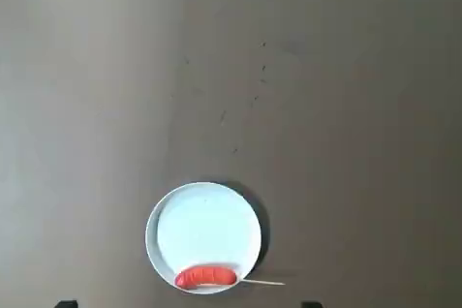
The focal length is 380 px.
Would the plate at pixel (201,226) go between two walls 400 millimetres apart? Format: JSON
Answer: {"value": true}
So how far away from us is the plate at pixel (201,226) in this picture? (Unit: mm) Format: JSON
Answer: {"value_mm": 610}
